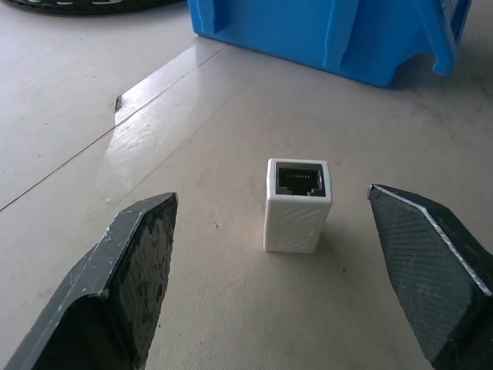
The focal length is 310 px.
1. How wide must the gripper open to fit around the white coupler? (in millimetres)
21 millimetres
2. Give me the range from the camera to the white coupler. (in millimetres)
99 millimetres
